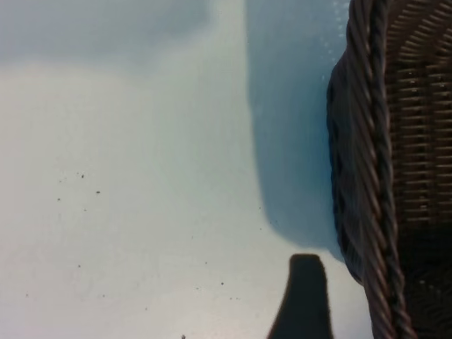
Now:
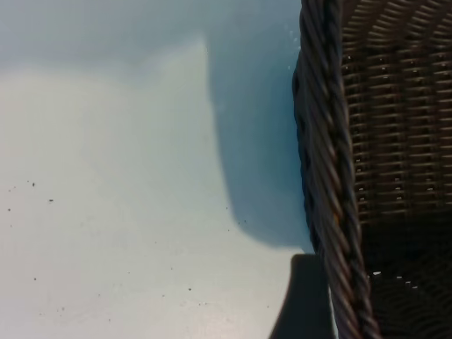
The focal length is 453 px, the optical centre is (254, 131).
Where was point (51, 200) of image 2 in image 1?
[97, 192]
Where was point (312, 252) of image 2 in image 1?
[338, 251]
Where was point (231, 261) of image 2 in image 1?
[262, 258]
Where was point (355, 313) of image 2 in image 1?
[389, 307]
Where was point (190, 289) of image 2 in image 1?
[222, 283]
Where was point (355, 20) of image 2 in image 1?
[391, 35]
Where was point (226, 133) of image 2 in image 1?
[262, 136]
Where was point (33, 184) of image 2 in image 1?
[82, 176]
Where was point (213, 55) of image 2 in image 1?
[253, 63]
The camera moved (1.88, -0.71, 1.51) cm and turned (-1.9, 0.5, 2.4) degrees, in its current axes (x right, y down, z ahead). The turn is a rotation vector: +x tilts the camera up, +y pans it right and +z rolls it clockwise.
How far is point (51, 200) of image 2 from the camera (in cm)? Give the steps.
Match in image 1: (97, 192)
Lens distortion: small
Without the rotation = (97, 192) rotated by (1.9, -0.5, -2.4) degrees = (96, 184)
Shift in x = 96 - 51 = 45 px
Pixels from centre = 96 - 254 = -158 px
Depth = (focal length · move right - pixels from centre · move ahead) / shift = (453 · 1.88 - (-158) · 1.51) / 45 = (851.64 - (-238.58)) / 45 = 1090.22 / 45 = 24.2 cm
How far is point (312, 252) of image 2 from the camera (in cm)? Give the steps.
Match in image 1: (338, 251)
Lens distortion: small
Without the rotation = (338, 251) rotated by (1.9, -0.5, -2.4) degrees = (338, 231)
Shift in x = 338 - 312 = 26 px
Pixels from centre = 338 - 254 = 84 px
Depth = (focal length · move right - pixels from centre · move ahead) / shift = (453 · 1.88 - 84 · 1.51) / 26 = (851.64 - 126.84) / 26 = 724.8 / 26 = 27.9 cm
